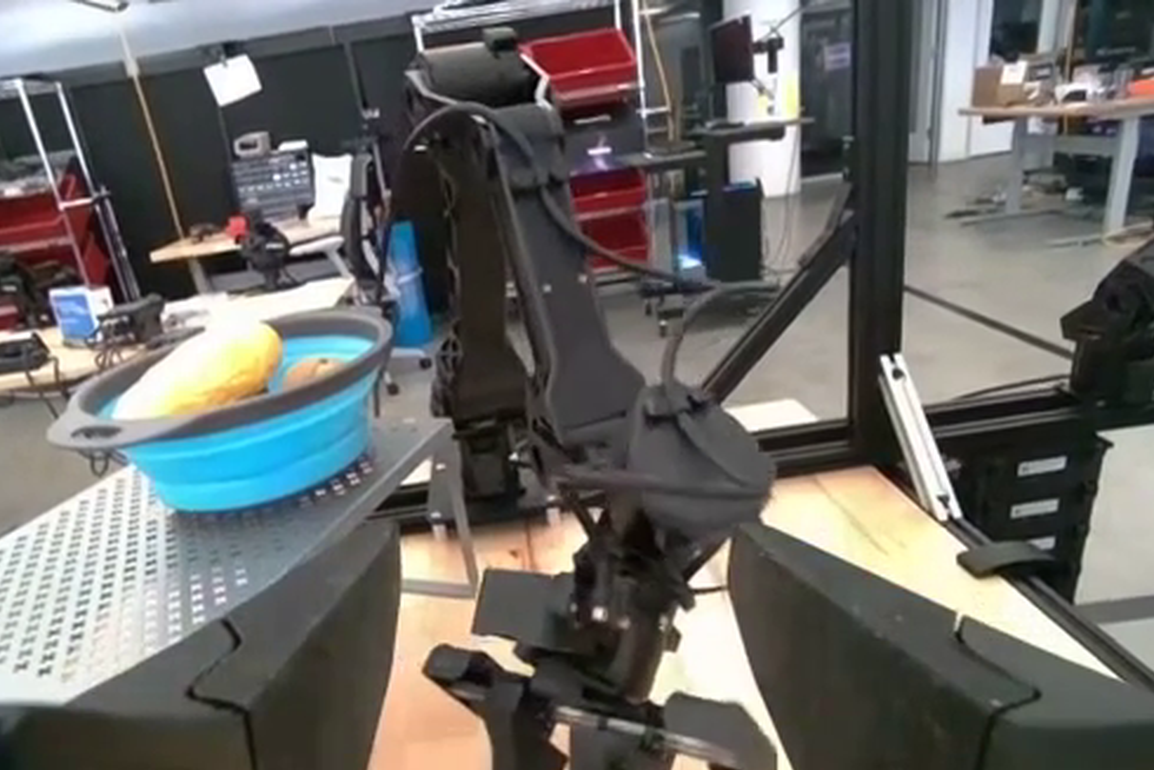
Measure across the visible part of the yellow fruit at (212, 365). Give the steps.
True span ~ 10.0 cm
Edge pixels: (122, 396), (281, 343)
Apparent span = sqrt((281 - 122)**2 + (396 - 343)**2) = 168 px
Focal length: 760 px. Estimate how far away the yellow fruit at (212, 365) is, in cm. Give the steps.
Depth = focal length * true span / apparent span = 760 * 10.0 / 168 = 45.2 cm
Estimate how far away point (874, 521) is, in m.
0.64
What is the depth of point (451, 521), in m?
0.71
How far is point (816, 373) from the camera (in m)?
2.92
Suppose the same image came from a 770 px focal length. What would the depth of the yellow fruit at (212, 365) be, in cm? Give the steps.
Depth = focal length * true span / apparent span = 770 * 10.0 / 168 = 45.8 cm
